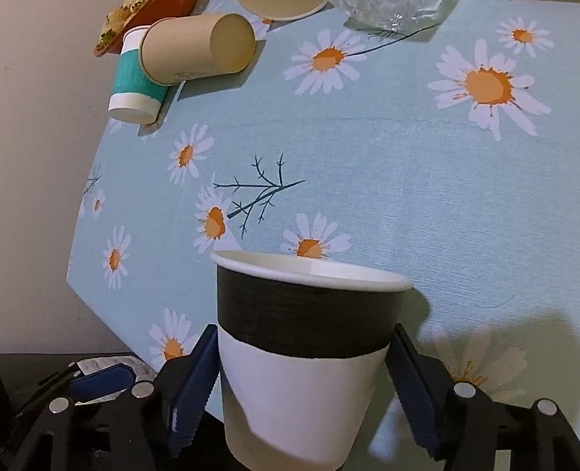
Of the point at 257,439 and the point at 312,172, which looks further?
the point at 312,172

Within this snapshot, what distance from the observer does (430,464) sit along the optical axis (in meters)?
0.102

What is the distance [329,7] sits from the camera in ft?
0.628

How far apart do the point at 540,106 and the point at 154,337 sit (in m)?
0.298

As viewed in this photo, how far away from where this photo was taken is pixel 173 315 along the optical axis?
20.8cm

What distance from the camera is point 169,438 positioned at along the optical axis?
6.0 cm

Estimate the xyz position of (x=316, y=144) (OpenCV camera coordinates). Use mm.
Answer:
(15, -52, 171)

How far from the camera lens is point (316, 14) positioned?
19.7cm

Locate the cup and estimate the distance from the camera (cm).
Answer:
(305,367), 8.1 cm

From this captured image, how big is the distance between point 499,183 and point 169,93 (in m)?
0.309

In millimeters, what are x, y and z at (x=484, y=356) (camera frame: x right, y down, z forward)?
(83, 50, 104)

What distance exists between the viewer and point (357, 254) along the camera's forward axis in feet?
0.477

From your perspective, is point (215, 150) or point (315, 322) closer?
point (315, 322)

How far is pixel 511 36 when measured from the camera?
0.115m

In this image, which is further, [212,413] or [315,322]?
[212,413]

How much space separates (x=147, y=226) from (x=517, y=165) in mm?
268

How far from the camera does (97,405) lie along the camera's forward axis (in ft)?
0.221

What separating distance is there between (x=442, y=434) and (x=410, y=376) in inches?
1.05
